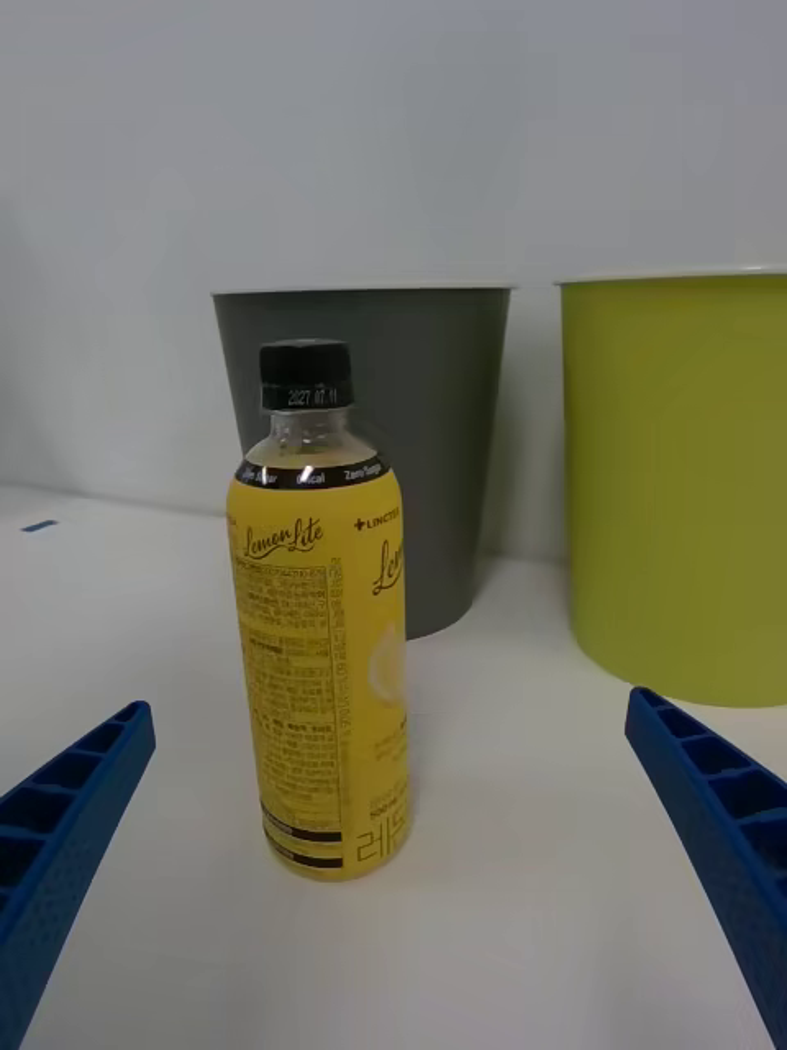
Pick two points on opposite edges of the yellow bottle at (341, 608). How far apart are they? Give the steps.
Actual size ~ 5.9 cm
Opposite edges: (238, 613), (404, 606)
Size in pixels = sqrt((404 - 238)**2 + (613 - 606)**2) = 166 px
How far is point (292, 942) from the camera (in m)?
0.233
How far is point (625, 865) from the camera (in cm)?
26.1
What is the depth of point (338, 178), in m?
0.522
